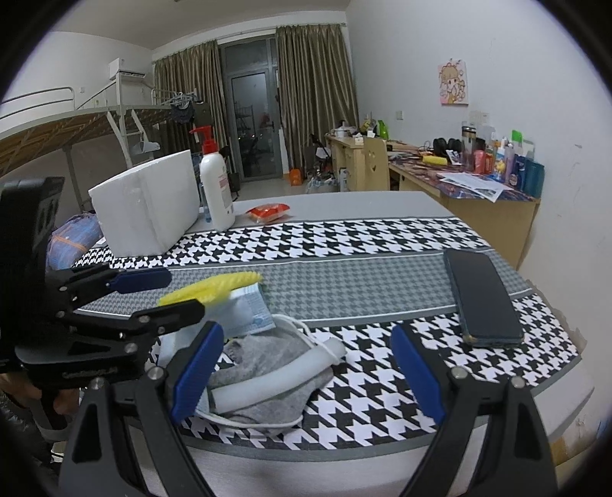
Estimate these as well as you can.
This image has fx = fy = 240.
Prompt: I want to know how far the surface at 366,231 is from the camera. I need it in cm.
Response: 37.4 centimeters

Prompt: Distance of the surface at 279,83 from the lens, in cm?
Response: 291.0 centimeters

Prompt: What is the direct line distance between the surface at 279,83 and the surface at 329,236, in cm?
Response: 378.2 centimeters

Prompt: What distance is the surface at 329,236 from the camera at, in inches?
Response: 14.4 inches

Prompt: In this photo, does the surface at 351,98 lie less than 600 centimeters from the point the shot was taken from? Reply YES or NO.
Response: YES

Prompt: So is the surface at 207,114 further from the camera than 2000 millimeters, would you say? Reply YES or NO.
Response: YES

